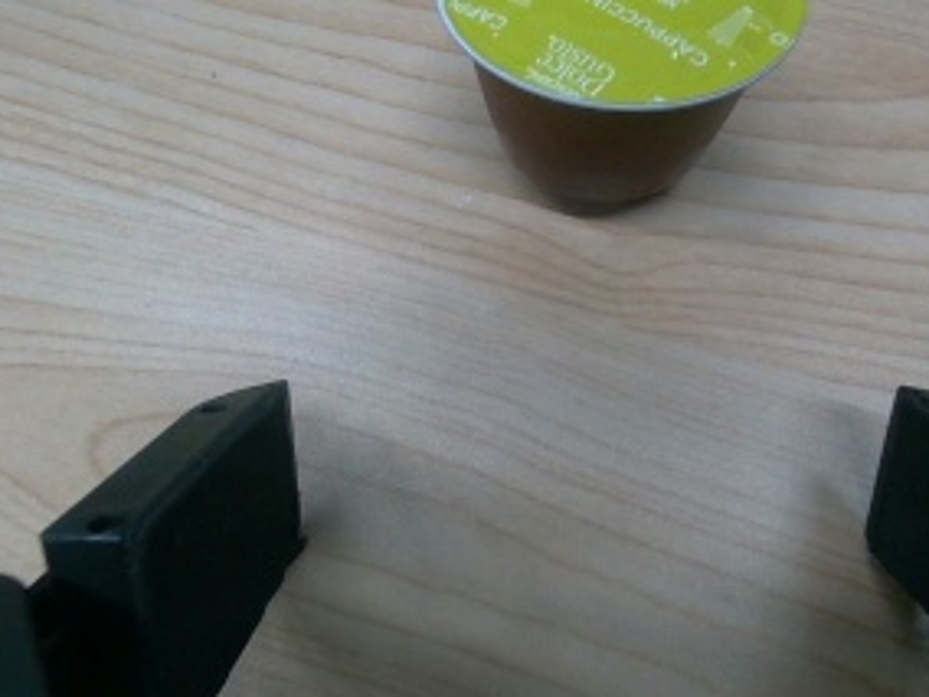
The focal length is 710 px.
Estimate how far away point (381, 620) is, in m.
0.094
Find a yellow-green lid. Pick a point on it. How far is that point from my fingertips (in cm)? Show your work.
Where the fingertips would meet: pixel (568, 433), depth ≈ 11.2 cm
Yellow-green lid: pixel (596, 53), depth ≈ 9.4 cm
Ahead = object depth − fingertip depth = 9.4 − 11.2 = -1.8 cm
Right of the fingertips ≈ 0.2 cm
Down from the fingertips ≈ -5.1 cm
Total distance = √(ahead² + right² + down²) = √((-1.8)² + 0.2² + (-5.1)²) = 5.4 cm
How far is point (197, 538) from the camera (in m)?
0.062
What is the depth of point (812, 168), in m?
0.132
